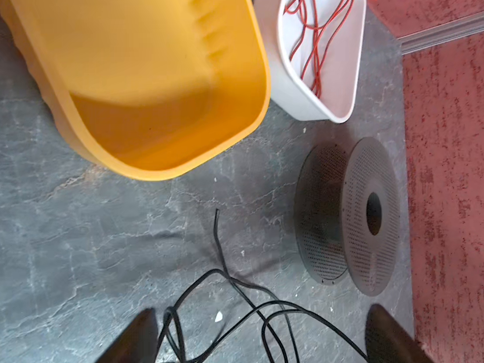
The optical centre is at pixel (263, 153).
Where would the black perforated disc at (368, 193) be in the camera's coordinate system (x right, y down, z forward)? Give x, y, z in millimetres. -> (143, 49, 397)
